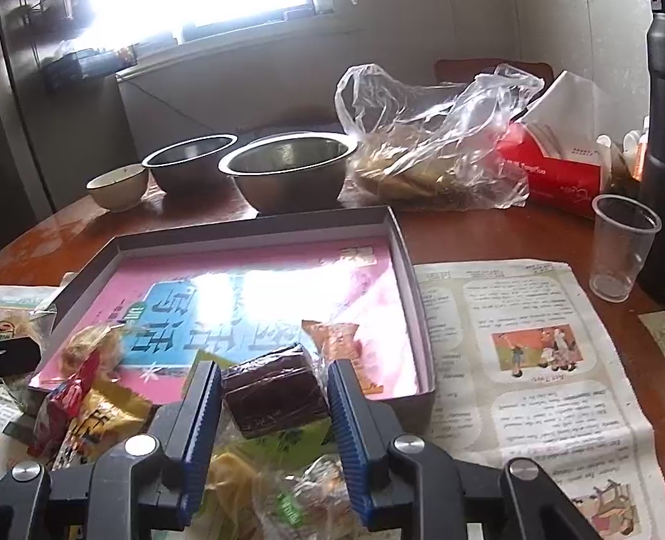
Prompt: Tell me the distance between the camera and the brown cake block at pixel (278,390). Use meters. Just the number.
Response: 0.112

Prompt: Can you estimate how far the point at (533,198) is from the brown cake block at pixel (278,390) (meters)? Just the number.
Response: 0.435

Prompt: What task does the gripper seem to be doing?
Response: It seems to be moving packaged snacks to or from the shallow box.

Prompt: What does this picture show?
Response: A robot gripper holds a dark wrapped snack near a shallow box on a table with newspaper, other packaged snacks, bowls, a plastic bag and a clear cup.

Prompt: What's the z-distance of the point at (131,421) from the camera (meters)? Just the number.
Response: 0.146

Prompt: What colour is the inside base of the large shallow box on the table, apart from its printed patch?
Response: Pink

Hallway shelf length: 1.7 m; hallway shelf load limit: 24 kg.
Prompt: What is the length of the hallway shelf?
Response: 1.7 m

